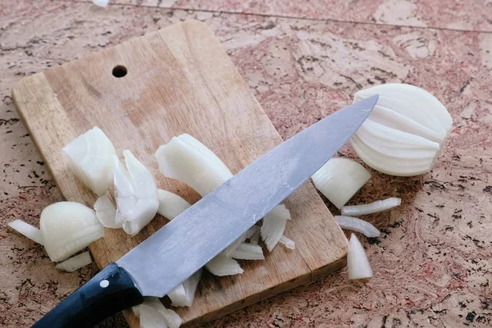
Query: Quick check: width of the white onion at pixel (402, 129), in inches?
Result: 2.6 inches
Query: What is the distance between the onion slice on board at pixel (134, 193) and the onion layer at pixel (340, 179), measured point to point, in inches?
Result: 5.6 inches
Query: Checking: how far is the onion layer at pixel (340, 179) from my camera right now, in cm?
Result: 65.3 centimeters
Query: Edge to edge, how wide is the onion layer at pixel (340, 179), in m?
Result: 0.037 meters
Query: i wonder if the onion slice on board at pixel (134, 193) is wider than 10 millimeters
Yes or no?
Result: yes
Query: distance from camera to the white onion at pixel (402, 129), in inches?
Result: 25.9 inches
